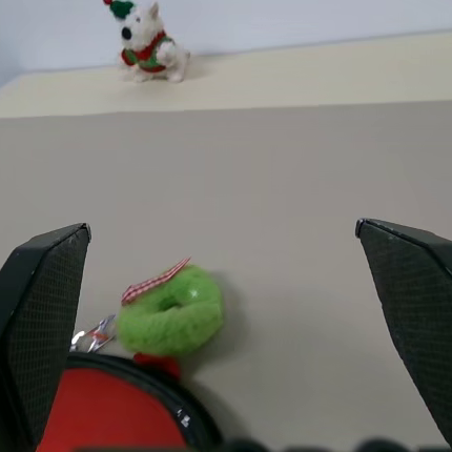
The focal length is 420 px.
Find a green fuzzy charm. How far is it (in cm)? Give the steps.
Pixel: (176, 315)
Opposite edges: (125, 348), (218, 289)
Size in pixels = sqrt((218 - 125)^2 + (348 - 289)^2) = 110 px
Actual size: about 6.5 cm
Distance = focal length * actual size / size in pixels = 420 * 6.5 / 110 = 24.8 cm
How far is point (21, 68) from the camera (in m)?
0.84
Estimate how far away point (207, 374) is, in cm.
22.8
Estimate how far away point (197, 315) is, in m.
0.23
